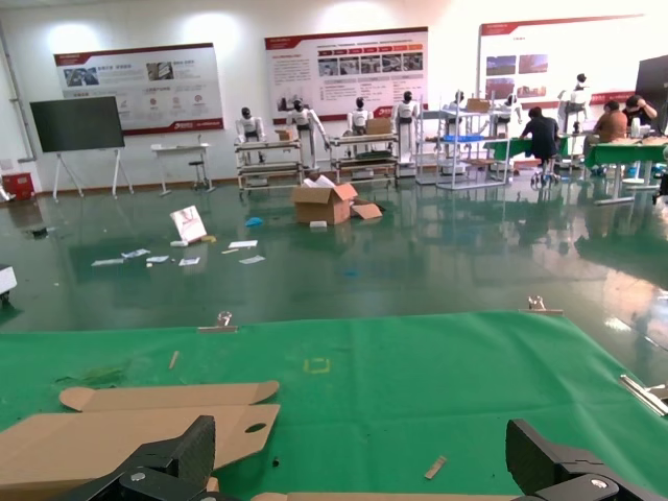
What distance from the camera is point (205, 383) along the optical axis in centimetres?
60.3

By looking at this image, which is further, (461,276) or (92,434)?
(461,276)

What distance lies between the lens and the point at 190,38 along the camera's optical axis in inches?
234.78

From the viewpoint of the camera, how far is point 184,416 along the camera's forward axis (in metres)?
0.519

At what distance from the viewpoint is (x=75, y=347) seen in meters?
0.726

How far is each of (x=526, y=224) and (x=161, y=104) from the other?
543.7 cm

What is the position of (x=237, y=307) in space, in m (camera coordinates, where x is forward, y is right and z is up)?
(2.870, -0.693, -0.381)

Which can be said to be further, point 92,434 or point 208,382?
point 208,382

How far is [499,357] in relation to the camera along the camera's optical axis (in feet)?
2.026

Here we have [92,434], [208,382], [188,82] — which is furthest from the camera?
[188,82]

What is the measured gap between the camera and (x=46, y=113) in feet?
19.452

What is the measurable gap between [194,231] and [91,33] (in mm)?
3988

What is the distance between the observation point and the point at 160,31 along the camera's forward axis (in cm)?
589.8

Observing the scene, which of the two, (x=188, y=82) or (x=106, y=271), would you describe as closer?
(x=106, y=271)

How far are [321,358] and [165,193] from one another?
22.637ft

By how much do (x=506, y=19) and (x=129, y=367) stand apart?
708.3cm

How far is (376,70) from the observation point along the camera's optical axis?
6299 mm

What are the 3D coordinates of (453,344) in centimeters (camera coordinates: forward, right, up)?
(66.2, 19.0, -14.9)

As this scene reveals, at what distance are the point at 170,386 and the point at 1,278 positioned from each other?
296.7 centimetres

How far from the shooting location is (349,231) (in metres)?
4.554

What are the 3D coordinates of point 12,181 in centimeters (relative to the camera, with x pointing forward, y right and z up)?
(616.2, -494.4, 109.9)

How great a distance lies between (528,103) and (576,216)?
2.425 metres

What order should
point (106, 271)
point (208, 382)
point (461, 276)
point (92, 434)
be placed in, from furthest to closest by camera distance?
point (106, 271) → point (461, 276) → point (208, 382) → point (92, 434)
